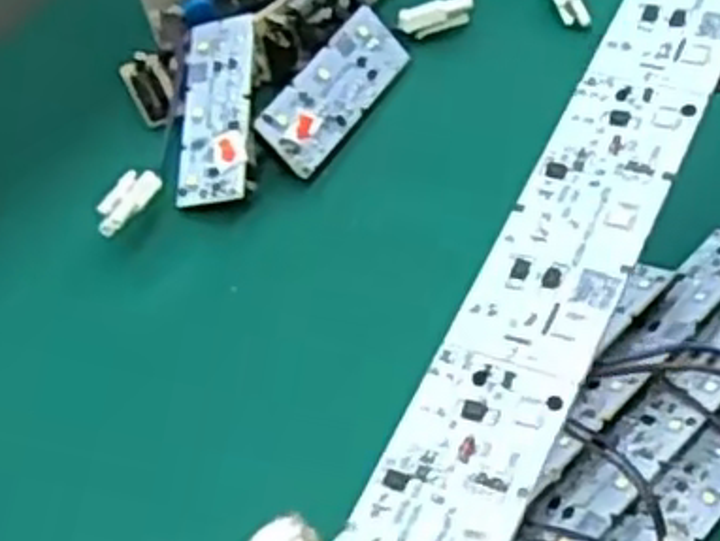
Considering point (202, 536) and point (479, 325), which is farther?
point (202, 536)

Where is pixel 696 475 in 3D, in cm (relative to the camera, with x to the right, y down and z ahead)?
(9.6, 5.9, 32.2)

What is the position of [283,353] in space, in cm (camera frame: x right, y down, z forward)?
(-2.5, 2.7, 37.7)

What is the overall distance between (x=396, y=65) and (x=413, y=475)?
251mm

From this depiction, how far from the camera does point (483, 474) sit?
171 millimetres

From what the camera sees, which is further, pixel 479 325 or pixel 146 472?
pixel 146 472

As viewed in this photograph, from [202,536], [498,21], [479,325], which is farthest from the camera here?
[498,21]

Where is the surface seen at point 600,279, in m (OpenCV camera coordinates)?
(0.039, 0.002, 0.187)

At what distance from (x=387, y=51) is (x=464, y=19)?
3.1 cm

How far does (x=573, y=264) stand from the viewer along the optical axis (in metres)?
0.191

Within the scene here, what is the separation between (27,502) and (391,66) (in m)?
0.186

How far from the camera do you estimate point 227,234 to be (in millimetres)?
377

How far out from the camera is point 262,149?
377 millimetres

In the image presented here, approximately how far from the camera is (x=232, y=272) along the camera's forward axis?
376mm

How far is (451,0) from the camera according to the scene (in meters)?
0.407

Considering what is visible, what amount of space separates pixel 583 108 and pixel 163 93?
21.2 cm

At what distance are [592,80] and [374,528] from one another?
0.315 feet

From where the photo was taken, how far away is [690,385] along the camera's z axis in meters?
0.330

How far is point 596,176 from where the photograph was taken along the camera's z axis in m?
0.201

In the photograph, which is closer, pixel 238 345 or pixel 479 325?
pixel 479 325

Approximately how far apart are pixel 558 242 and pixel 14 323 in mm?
232

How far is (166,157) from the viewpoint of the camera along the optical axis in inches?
15.18

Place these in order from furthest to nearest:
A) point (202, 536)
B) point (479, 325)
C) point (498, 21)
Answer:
point (498, 21) > point (202, 536) > point (479, 325)
